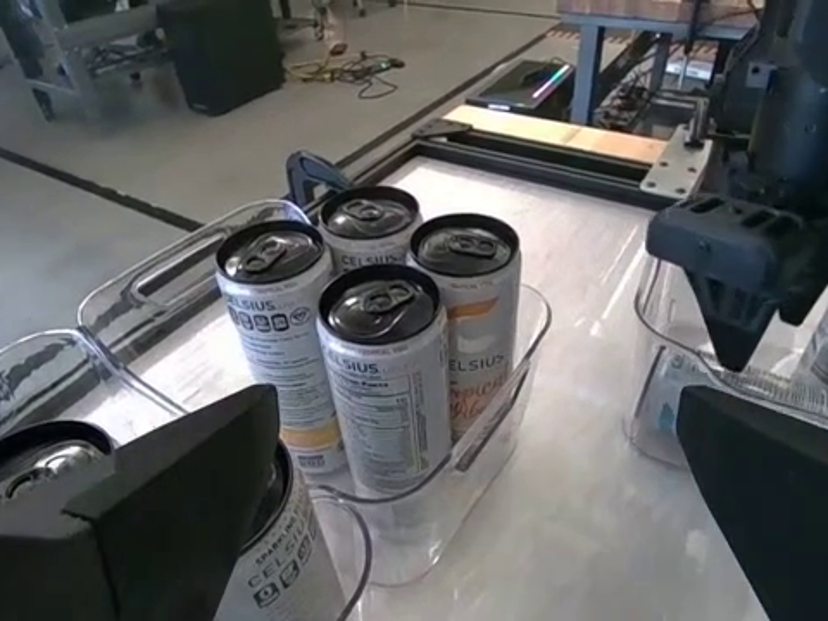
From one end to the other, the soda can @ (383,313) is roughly 10.7 cm.
